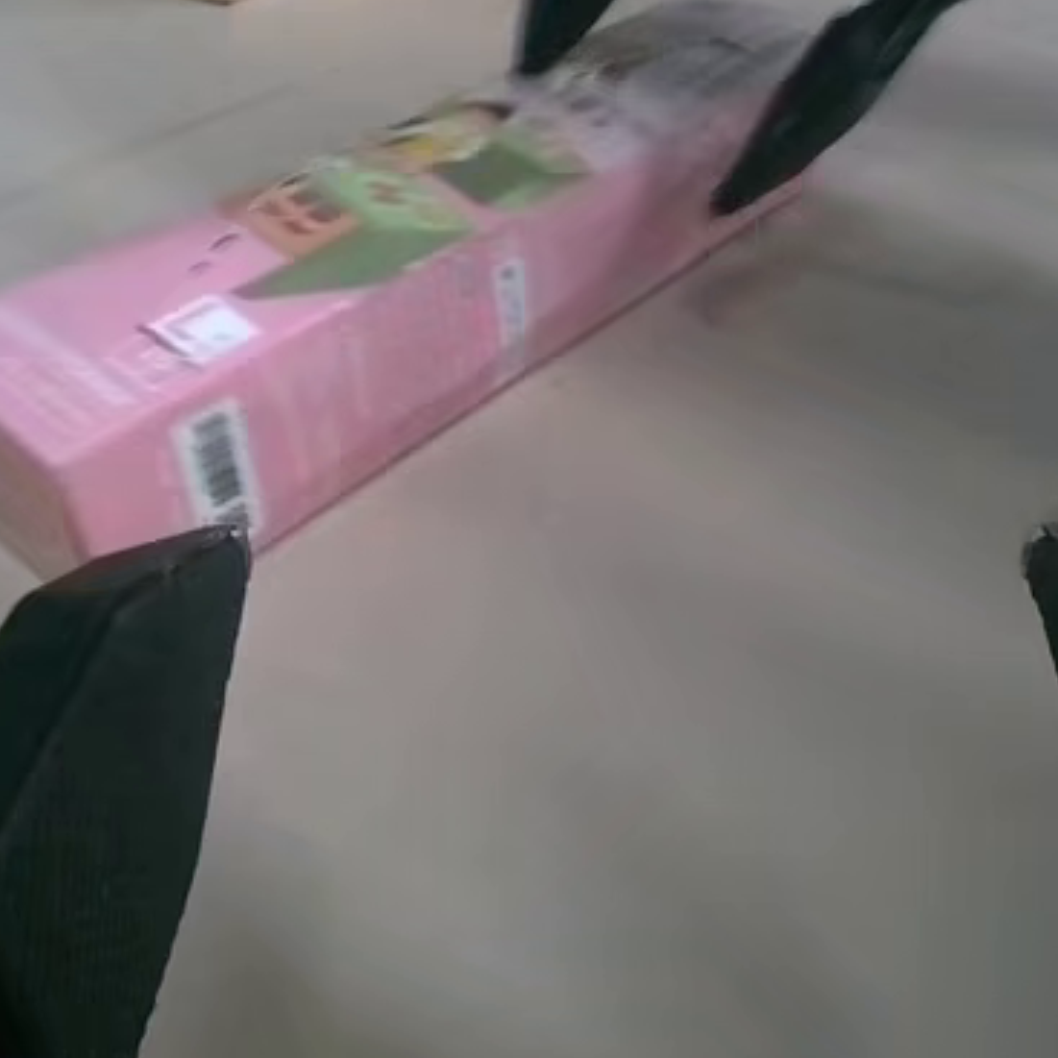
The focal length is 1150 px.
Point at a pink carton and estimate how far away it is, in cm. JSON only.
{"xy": [240, 364], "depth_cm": 20.7}
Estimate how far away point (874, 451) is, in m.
0.253
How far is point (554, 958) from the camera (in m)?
0.167
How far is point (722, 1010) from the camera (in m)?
0.160
